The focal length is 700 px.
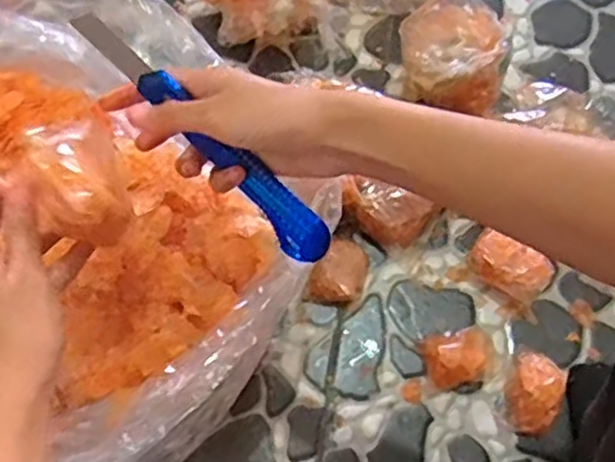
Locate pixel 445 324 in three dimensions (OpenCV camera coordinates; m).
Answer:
(0.139, 0.093, 0.700)

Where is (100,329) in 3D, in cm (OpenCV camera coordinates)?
(-13.5, 6.5, 45.6)

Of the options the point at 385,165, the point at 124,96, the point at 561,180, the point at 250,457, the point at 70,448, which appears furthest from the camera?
the point at 250,457

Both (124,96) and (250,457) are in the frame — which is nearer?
(124,96)

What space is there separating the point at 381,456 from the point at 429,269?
0.628ft

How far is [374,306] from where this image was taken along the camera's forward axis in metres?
0.717

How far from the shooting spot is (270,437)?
0.663 meters

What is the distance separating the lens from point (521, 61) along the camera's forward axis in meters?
0.821

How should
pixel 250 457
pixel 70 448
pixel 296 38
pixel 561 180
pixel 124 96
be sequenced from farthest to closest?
pixel 296 38 → pixel 250 457 → pixel 70 448 → pixel 124 96 → pixel 561 180

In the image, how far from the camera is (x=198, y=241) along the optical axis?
480 millimetres

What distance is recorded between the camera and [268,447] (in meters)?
0.660

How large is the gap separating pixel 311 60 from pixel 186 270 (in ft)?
1.389

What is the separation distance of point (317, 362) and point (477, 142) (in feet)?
1.376

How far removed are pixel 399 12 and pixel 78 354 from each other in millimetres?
564

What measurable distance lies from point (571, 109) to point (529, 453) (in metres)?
0.367

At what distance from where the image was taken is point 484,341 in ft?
2.249

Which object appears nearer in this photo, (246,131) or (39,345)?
(39,345)

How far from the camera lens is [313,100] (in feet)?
1.117

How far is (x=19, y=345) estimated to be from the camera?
313 millimetres

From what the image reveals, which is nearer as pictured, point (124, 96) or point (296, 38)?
point (124, 96)

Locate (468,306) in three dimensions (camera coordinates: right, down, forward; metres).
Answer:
(0.164, 0.077, 0.710)

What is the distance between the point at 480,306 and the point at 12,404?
511 millimetres

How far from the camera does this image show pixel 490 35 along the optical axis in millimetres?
723
